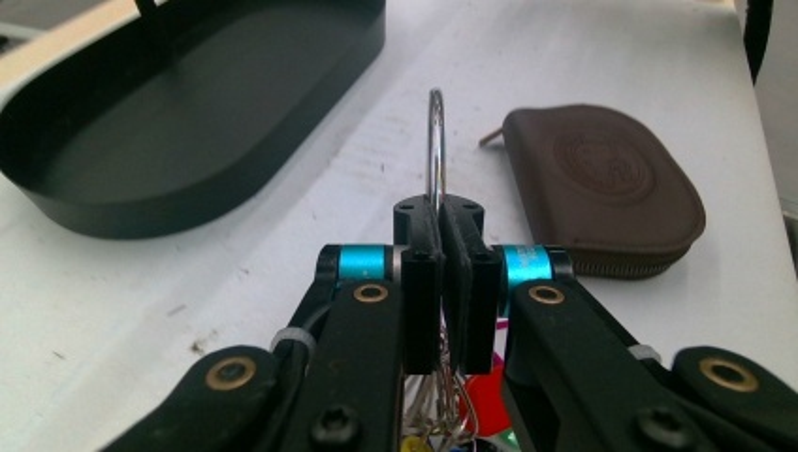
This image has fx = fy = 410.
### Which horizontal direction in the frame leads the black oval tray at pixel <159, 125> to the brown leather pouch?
right

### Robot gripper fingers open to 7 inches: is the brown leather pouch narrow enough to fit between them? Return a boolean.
true

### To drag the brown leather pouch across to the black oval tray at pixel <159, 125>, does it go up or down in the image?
up

